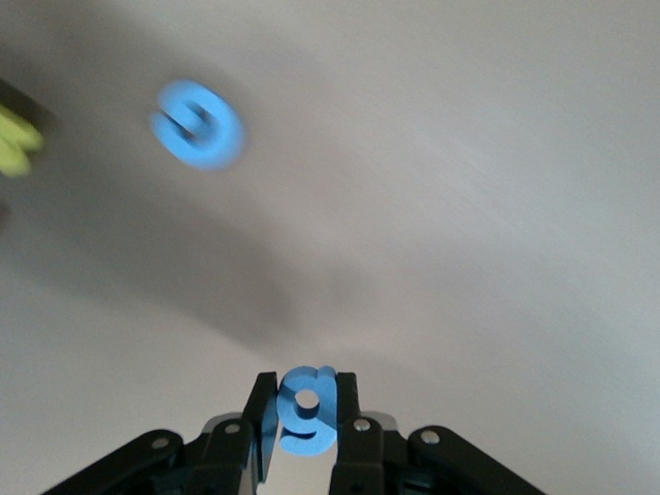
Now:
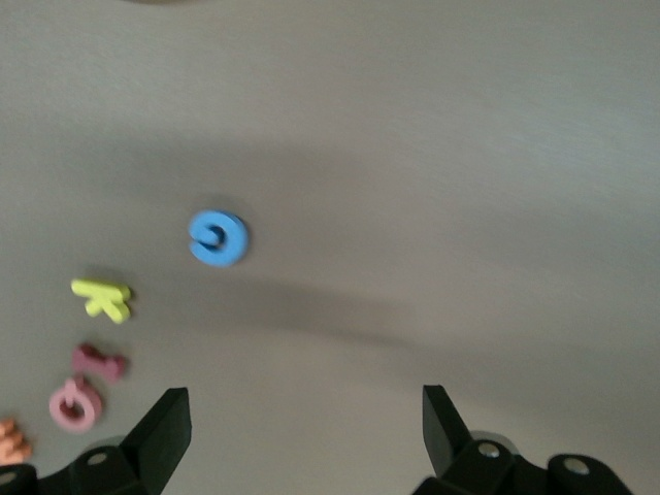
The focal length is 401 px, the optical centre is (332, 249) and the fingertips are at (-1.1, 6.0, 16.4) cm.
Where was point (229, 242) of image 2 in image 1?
[212, 139]
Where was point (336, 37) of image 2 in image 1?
out of view
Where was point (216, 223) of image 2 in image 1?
[204, 106]
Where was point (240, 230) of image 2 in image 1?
[235, 131]
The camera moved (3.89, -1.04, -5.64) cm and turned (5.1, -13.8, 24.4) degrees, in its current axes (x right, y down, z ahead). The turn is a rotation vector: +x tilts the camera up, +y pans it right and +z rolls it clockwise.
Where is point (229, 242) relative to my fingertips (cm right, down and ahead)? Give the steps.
Same point in image 1: (212, 139)
Lens distortion: small
With the camera's turn undone = (212, 139) rotated by (-5.1, 13.8, -24.4) degrees = (286, 216)
Parallax in x = 286 - 229 = 57 px
Pixels from centre = 286 - 332 = -46 px
Depth = (focal length · move right - pixels from centre · move ahead) / parallax = (401 · 3.89 - (-46) · (-5.64)) / 57 = (1559.89 - 259.44) / 57 = 1300.45 / 57 = 22.8 cm
Right of the camera = (x - centre x) · depth / focal length = (229 - 332) · 22.8 / 401 = -5.9 cm
Down from the camera = (y - centre y) · depth / focal length = (242 - 249) · 22.8 / 401 = -0.4 cm
Offset = (right, down, depth) - fingertips = (-5.9, -0.4, 22.8) - (-1.1, 6.0, 16.4) = (-4.8, -6.4, 6.4) cm
Would the fingertips close on that exact spot? no
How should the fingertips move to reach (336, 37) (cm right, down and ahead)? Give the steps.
Same point in image 1: out of view, so can't triangulate
Depth ≈ 20.6 cm
Right of the camera = (x - centre x) · depth / focal length = (336 - 332) · 20.6 / 401 = 0.2 cm
Down from the camera = (y - centre y) · depth / focal length = (37 - 249) · 20.6 / 401 = -10.9 cm
Offset = (right, down, depth) - fingertips = (0.2, -10.9, 20.6) - (-1.1, 6.0, 16.4) = (1.3, -16.9, 4.2) cm
Would the fingertips close on that exact spot? no
